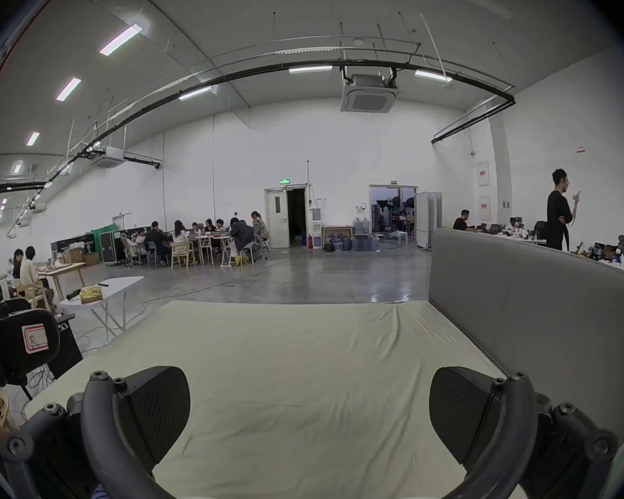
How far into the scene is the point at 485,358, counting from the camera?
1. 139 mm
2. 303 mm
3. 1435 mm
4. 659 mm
4.
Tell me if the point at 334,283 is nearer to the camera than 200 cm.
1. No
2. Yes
1.
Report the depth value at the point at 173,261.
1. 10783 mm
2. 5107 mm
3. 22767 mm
2.
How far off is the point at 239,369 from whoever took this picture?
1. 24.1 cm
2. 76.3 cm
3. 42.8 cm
2.
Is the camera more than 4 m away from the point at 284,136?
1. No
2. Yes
2.
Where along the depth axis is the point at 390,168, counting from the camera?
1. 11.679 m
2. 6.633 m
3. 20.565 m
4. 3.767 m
2.
